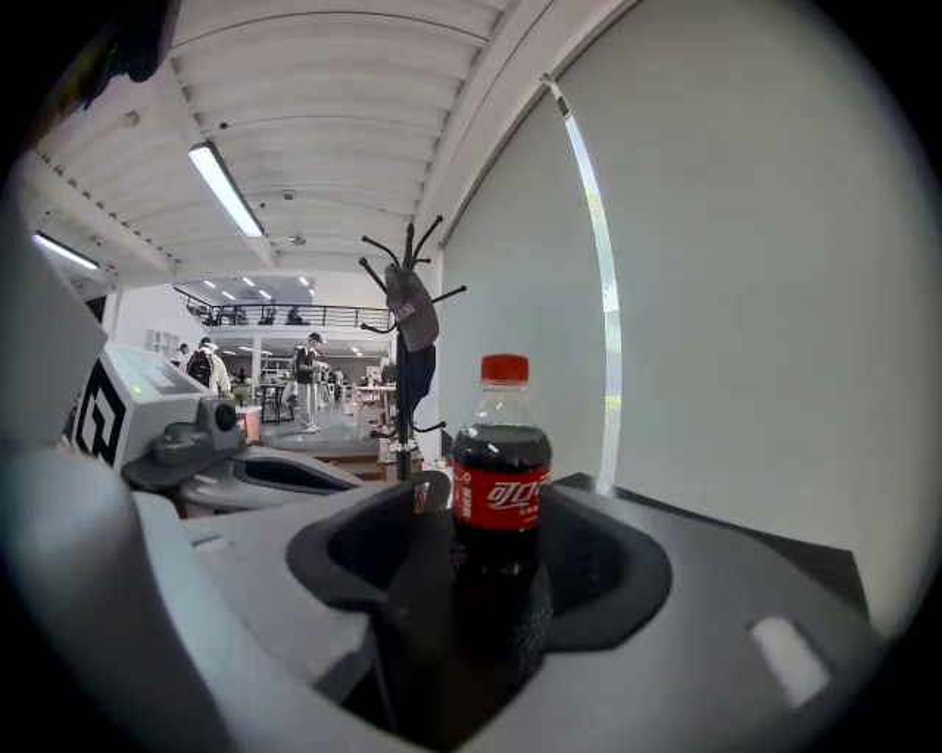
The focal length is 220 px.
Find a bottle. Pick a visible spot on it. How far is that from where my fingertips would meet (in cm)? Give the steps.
Where the fingertips would meet: pixel (458, 479), depth ≈ 10.7 cm
Bottle: pixel (502, 453), depth ≈ 11.2 cm
Forward = object depth − fingertip depth = 11.2 − 10.7 = 0.5 cm
Right of the fingertips ≈ 2.3 cm
Down from the fingertips ≈ -1.2 cm
Distance = √(forward² + right² + down²) = √(0.5² + 2.3² + (-1.2)²) = 2.6 cm
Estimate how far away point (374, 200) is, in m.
1.79
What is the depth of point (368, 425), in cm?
323.3
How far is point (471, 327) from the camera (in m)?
1.39
